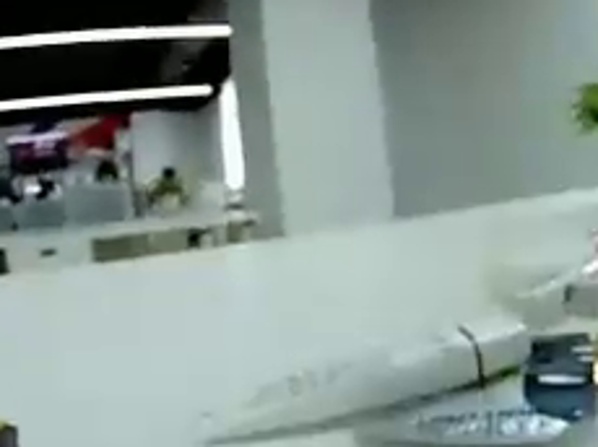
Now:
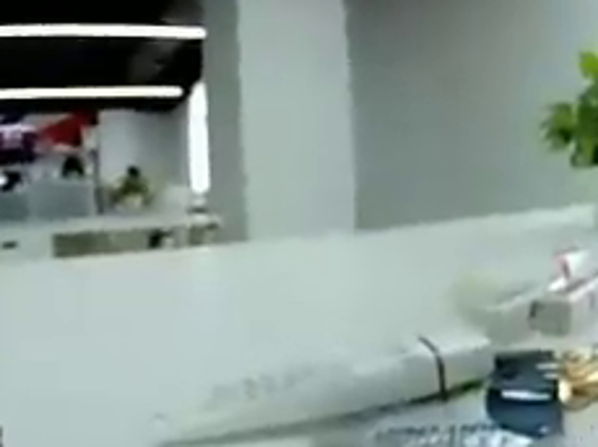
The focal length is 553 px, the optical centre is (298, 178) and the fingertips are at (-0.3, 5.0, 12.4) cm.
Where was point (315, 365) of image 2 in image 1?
[354, 357]
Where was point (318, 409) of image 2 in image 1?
[360, 401]
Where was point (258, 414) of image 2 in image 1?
[302, 409]
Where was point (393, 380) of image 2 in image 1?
[432, 370]
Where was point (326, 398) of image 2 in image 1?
[366, 391]
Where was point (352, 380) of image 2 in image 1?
[391, 371]
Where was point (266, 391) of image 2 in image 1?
[310, 386]
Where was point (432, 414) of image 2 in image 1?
[472, 401]
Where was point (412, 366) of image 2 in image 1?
[451, 355]
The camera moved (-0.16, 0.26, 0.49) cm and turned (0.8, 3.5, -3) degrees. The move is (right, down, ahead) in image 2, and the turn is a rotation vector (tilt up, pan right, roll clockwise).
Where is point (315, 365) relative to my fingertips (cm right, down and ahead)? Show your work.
Same point in image 1: (354, 357)
Lens distortion: small
Without the rotation = (354, 357) rotated by (-0.8, -3.5, 3) degrees = (311, 367)
Parallax in x = 311 - 315 = -4 px, too small to triangulate
Depth by eye: about 29.3 cm
Right of the camera: about 1.0 cm
Down from the camera: about 10.3 cm
Offset = (right, down, depth) - fingertips = (1.0, 10.3, 29.3) - (-0.3, 5.0, 12.4) = (1.3, 5.3, 16.9) cm
Between the fingers? no
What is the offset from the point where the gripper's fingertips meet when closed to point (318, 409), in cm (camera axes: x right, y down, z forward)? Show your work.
Same point in image 1: (360, 401)
Lens distortion: too large to triangulate
Depth by eye: about 26.3 cm
Right of the camera: about 1.0 cm
Down from the camera: about 11.7 cm
Offset = (right, down, depth) - fingertips = (1.0, 11.7, 26.3) - (-0.3, 5.0, 12.4) = (1.3, 6.7, 13.9) cm
Between the fingers? no
